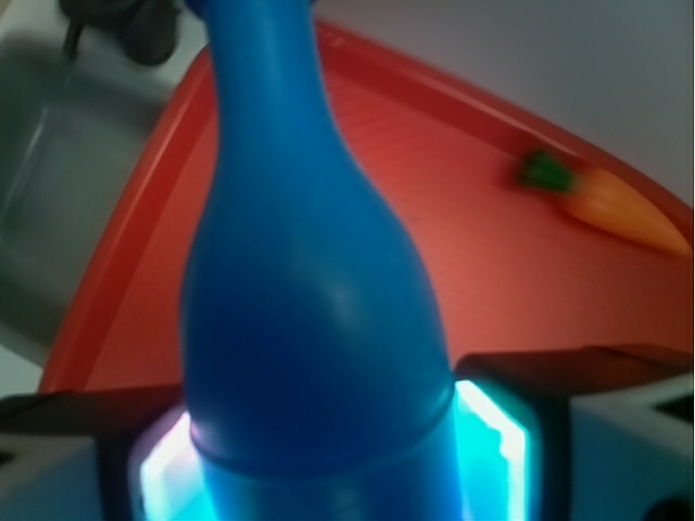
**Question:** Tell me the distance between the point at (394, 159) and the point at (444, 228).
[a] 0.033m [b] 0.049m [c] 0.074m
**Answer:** [b] 0.049m

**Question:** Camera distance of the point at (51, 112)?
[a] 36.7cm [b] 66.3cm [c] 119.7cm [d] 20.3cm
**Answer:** [d] 20.3cm

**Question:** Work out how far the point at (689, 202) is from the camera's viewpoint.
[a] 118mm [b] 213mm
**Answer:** [b] 213mm

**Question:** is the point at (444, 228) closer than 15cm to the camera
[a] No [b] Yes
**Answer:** [a] No

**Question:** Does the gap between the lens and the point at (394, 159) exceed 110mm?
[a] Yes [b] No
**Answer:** [a] Yes

